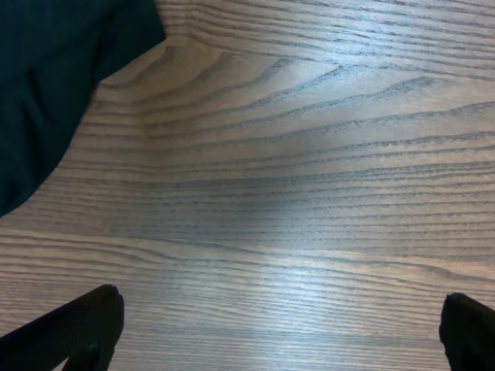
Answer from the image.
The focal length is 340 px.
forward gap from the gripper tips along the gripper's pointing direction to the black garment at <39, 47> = 0.100m
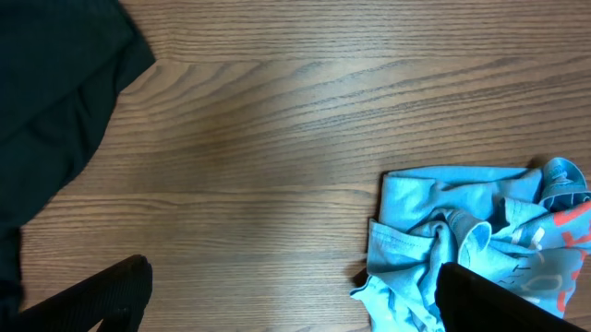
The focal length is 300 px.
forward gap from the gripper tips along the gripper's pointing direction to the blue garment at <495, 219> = 0.159m
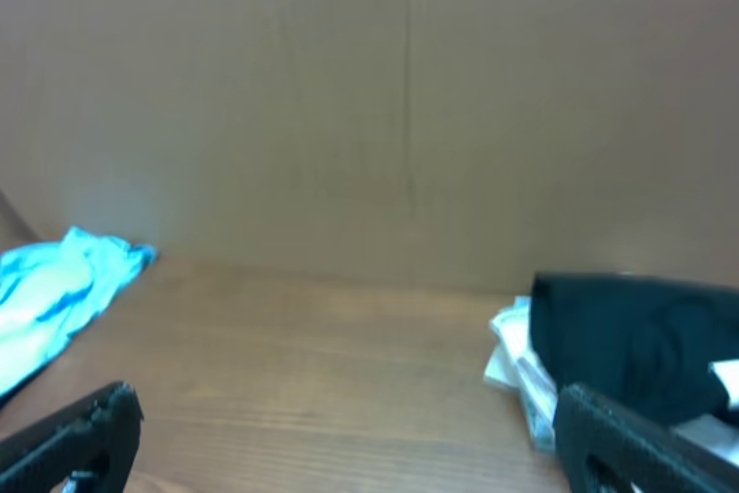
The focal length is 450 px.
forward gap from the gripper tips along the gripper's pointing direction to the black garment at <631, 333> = 0.262m
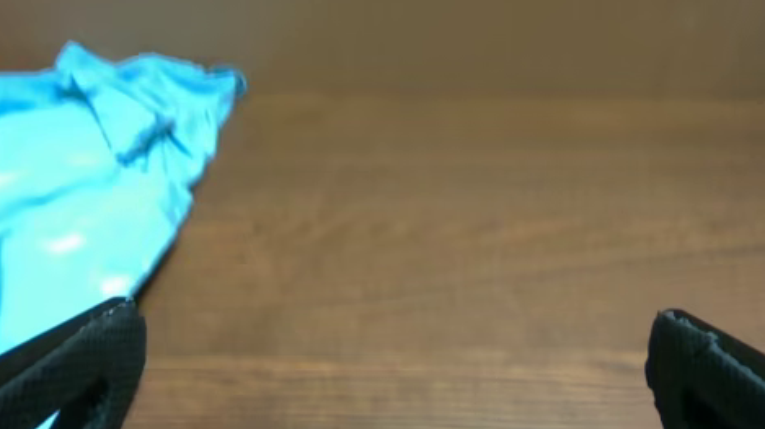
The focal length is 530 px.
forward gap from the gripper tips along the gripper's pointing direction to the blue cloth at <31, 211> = 0.221m
